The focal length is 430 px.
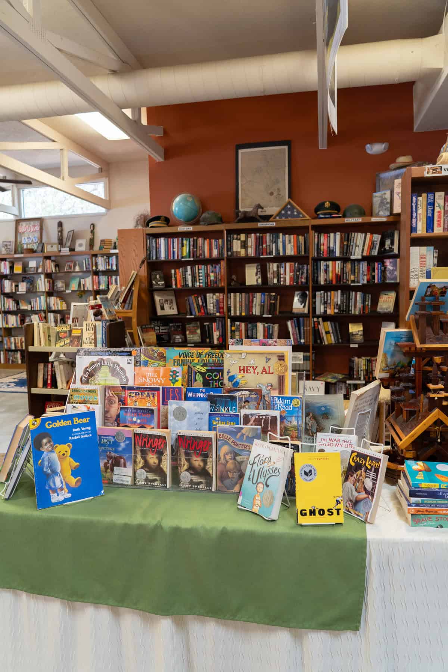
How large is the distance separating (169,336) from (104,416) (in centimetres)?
346

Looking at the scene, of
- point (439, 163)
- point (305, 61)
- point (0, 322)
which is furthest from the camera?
point (0, 322)

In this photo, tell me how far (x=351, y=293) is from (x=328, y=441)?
3483 millimetres

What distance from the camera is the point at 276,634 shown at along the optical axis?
1.32 m

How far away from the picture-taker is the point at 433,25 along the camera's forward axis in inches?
155

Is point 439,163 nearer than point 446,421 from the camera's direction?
No

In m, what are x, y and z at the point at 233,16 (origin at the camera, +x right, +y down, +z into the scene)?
(0.08, -2.72, 3.68)

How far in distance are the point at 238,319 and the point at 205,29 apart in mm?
2877

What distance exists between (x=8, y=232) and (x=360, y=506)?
9.50m

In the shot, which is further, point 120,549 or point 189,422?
point 189,422

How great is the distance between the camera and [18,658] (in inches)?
58.0

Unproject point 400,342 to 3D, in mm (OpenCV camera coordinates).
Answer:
(727, 25, 1786)

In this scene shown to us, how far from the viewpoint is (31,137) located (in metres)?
6.51

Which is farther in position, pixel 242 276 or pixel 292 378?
pixel 242 276

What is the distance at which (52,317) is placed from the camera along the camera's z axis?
338 inches

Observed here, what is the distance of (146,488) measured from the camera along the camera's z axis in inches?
63.1

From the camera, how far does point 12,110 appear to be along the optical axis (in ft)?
13.6

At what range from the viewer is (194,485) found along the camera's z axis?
156 centimetres

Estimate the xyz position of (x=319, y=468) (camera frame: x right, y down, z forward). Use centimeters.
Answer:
(30, 42, 138)

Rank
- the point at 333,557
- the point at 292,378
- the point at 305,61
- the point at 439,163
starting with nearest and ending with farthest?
the point at 333,557 → the point at 292,378 → the point at 439,163 → the point at 305,61

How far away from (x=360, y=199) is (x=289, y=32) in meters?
1.80

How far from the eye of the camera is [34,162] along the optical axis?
8.03 metres

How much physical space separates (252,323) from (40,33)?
10.5ft
